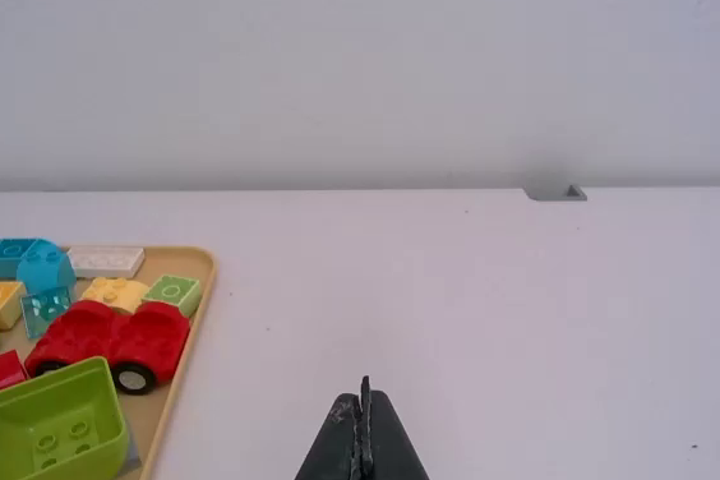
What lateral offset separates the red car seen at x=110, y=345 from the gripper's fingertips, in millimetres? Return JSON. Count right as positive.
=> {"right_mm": -160}
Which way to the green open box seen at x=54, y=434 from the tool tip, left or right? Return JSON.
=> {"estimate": "left"}
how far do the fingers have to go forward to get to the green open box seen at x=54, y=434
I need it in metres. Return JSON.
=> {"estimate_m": 0.13}
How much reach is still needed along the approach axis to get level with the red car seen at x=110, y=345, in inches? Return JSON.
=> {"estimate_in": 8}
